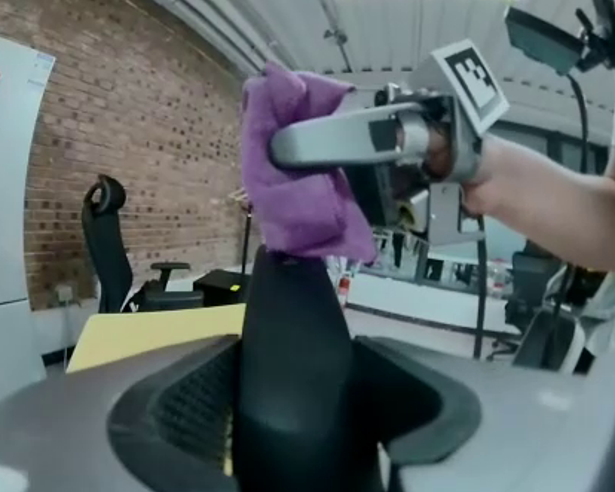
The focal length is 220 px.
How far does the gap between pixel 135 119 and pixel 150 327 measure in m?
1.372

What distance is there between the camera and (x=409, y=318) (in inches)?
101.02

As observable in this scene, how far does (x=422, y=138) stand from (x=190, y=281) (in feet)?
6.799

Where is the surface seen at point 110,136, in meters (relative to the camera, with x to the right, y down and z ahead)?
(-1.169, -0.643, 0.958)

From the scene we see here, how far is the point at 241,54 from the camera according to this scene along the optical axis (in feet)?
5.217

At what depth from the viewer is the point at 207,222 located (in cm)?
194.8

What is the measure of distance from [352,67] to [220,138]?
1726mm

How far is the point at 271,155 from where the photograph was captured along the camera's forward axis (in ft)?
0.371

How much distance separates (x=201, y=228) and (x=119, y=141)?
100.5 cm

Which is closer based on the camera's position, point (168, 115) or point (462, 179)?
point (462, 179)

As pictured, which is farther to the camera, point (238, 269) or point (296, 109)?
point (238, 269)

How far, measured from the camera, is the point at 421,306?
8.285ft

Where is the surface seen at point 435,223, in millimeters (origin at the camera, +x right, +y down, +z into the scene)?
(93, -15, 151)

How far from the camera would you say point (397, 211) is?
0.560ft

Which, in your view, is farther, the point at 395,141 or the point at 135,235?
the point at 135,235

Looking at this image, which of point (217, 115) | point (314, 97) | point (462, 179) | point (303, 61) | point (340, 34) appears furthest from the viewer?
point (303, 61)

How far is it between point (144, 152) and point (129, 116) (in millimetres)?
257

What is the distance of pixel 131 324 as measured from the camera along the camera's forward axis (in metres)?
0.474

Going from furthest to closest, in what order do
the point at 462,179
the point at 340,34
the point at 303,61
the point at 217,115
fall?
the point at 303,61 → the point at 217,115 → the point at 340,34 → the point at 462,179

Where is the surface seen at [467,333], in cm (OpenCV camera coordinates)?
(192.6, 107.5, 234.0)

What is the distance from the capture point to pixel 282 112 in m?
0.111

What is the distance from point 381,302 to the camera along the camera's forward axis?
2662 mm

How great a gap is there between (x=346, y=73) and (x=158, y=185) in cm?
238.5
